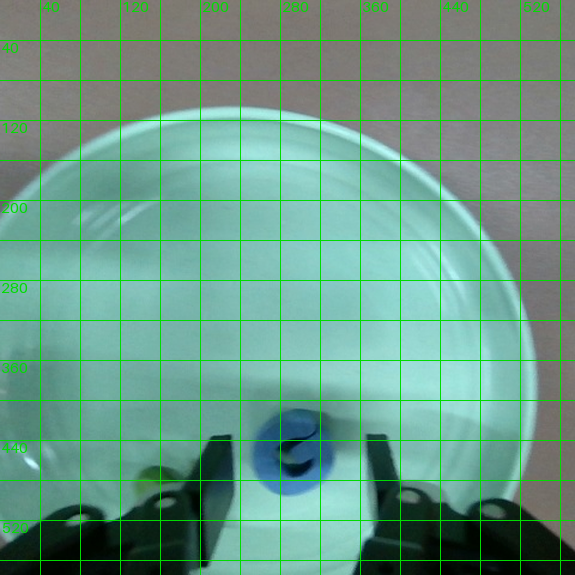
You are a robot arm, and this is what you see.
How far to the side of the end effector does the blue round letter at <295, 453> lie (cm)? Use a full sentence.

Centering the tool tip on the blue round letter at <295, 453> calls for a sideways translation of 0.2 centimeters left.

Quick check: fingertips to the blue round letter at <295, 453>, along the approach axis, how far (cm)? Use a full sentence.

The blue round letter at <295, 453> lies ahead of the gripper tips, along the gripper axis, by 1.4 centimeters.

